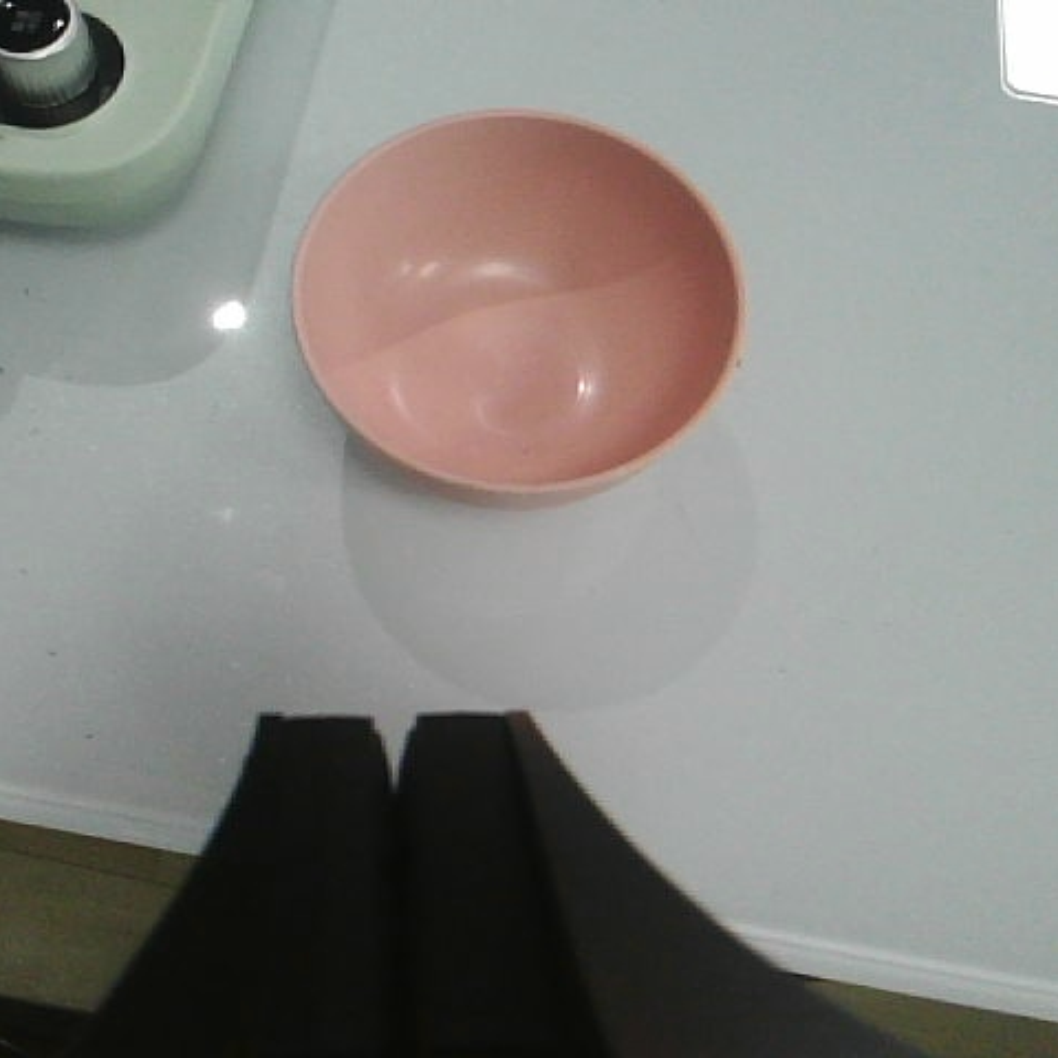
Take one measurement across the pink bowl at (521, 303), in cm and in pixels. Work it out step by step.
Physical size: about 13.4 cm
Edges: (294, 301), (741, 301)
Size in pixels = 741 - 294 = 447 px
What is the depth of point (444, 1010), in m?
0.07
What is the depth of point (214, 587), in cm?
35.1
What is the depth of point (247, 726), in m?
0.33
